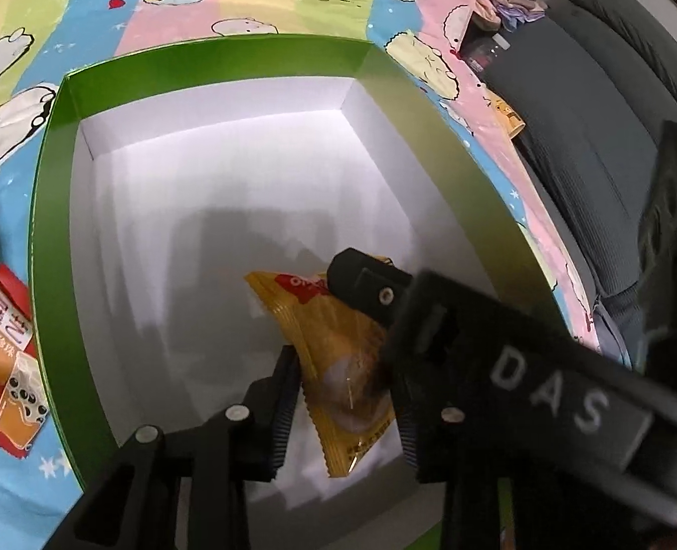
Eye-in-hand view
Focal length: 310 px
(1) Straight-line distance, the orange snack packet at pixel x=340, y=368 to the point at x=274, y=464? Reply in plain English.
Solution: distance from the orange snack packet at pixel x=340, y=368 to the point at x=274, y=464 is roughly 4.7cm
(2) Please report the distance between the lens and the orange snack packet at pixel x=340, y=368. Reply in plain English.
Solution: The depth of the orange snack packet at pixel x=340, y=368 is 10.7cm.
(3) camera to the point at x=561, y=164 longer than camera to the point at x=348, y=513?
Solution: yes
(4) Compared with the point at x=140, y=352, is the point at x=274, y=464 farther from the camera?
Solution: no
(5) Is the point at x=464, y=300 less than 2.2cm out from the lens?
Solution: no
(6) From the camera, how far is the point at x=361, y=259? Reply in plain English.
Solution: The point at x=361, y=259 appears at a camera distance of 10.5cm.
